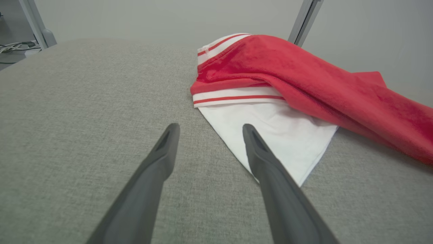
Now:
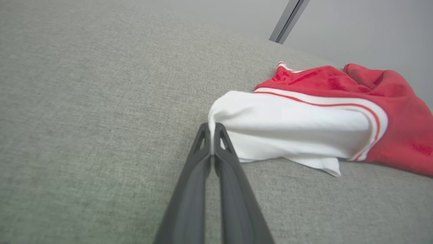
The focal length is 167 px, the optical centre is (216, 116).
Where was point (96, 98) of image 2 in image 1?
[143, 132]
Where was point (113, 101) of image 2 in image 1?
[155, 133]
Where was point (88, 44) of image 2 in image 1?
[131, 89]
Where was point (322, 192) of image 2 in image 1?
[338, 200]
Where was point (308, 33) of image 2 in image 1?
[319, 45]
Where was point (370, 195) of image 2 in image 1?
[389, 201]
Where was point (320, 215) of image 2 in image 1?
[337, 220]
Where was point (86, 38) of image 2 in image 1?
[129, 84]
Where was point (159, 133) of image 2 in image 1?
[192, 156]
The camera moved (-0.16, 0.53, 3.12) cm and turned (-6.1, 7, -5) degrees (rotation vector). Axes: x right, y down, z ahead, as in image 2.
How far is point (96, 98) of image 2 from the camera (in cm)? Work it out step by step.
In image 1: (143, 132)
Lens distortion: small
Corrected for the turn = (143, 132) rotated by (6.1, -7, 5) degrees = (117, 107)
Disparity in x = 117 - 96 = 21 px
Pixels from centre = 117 - 216 = -99 px
Depth = (focal length * move right - pixels from centre * move ahead) / disparity = (167 * (-0.16) - (-99) * 3.12) / 21 = (-26.72 - (-308.88)) / 21 = 282.16 / 21 = 13.4 cm
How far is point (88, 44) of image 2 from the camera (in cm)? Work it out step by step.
In image 1: (131, 89)
Lens distortion: too large to triangulate
Estimated depth: about 16.3 cm
